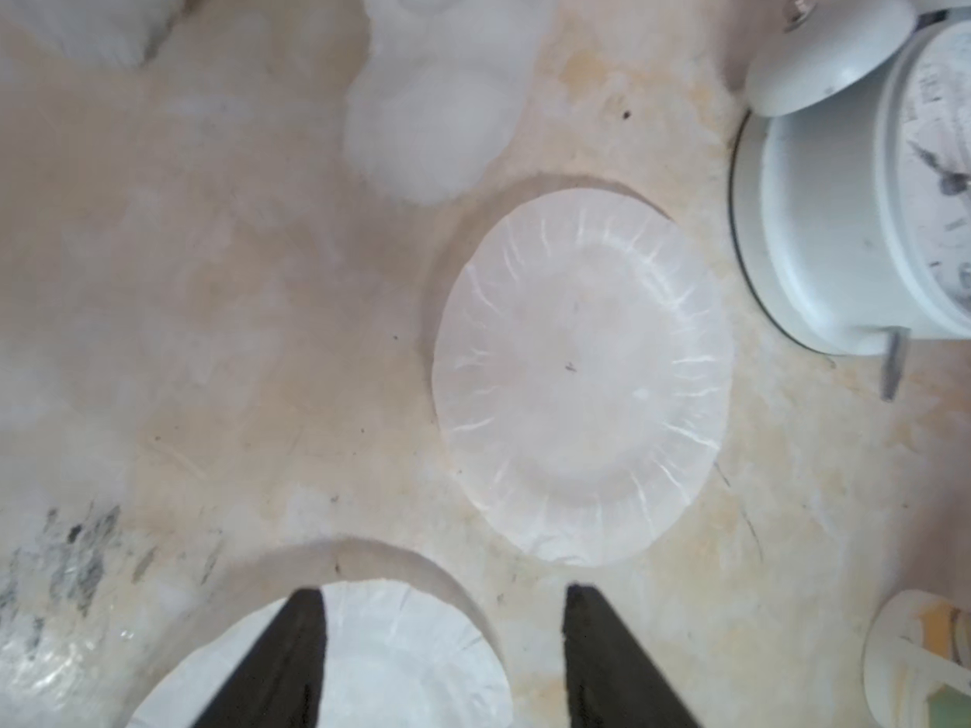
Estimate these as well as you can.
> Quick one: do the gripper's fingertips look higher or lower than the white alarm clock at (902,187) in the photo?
lower
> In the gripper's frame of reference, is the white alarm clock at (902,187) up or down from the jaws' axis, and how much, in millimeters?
up 49 millimeters
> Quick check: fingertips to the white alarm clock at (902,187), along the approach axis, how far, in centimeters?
approx. 9.9 centimeters
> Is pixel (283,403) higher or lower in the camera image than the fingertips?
higher
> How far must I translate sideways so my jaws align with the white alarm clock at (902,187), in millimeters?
right 142 millimeters
